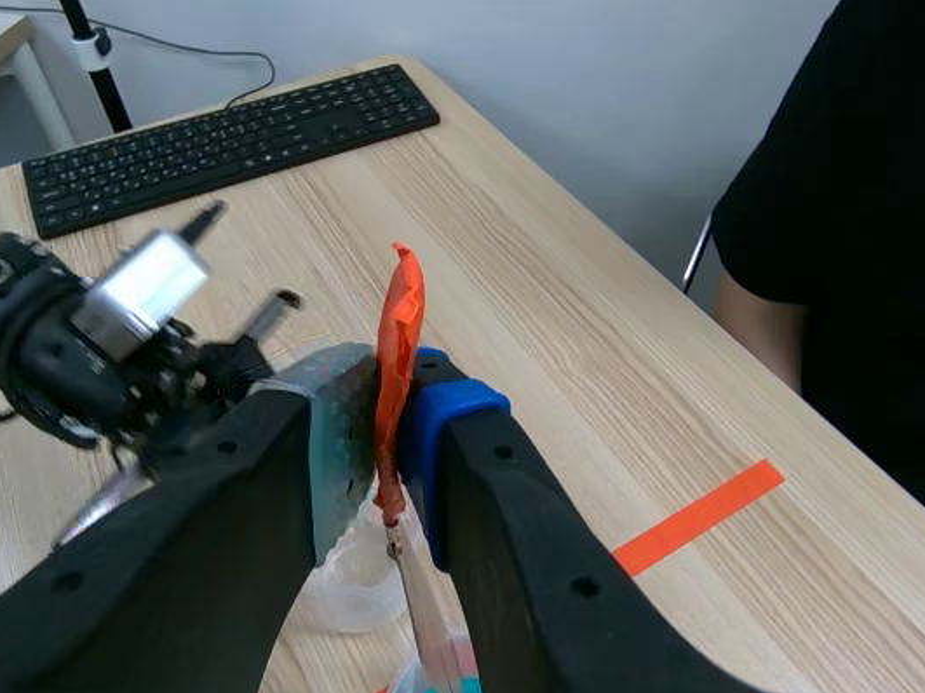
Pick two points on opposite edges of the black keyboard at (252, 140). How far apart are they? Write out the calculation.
Actual size ~ 41.6 cm
Edge pixels: (29, 202), (420, 94)
Size in the image = sqrt((420 - 29)**2 + (202 - 94)**2) = 406 px
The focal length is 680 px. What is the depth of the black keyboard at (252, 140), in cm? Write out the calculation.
Distance from the camera = focal length * actual size / size in the image = 680 * 41.6 / 406 = 69.7 cm
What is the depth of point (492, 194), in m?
0.675
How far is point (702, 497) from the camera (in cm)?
46.2
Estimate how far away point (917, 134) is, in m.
0.443
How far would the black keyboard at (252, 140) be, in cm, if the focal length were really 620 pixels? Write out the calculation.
Distance from the camera = focal length * actual size / size in the image = 620 * 41.6 / 406 = 63.5 cm
